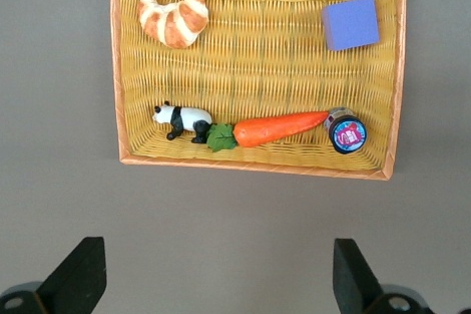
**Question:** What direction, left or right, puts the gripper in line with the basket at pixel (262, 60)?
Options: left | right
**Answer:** right

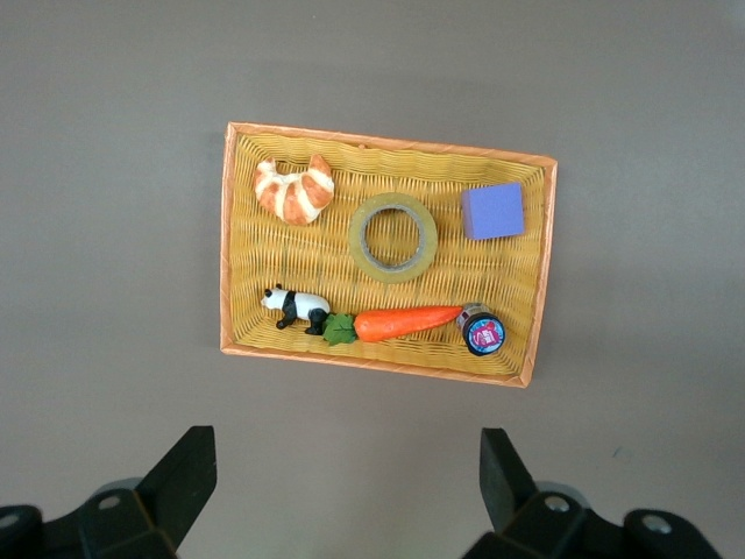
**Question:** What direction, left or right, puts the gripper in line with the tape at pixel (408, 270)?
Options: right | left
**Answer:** right

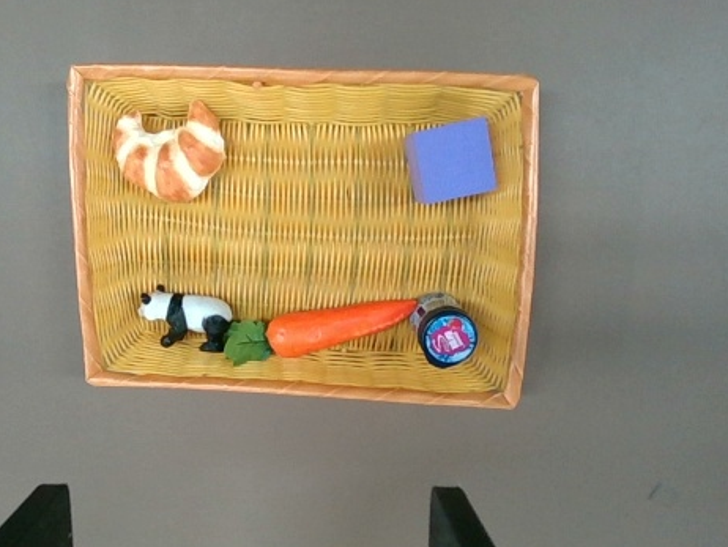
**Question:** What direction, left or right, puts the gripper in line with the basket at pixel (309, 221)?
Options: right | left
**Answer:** right

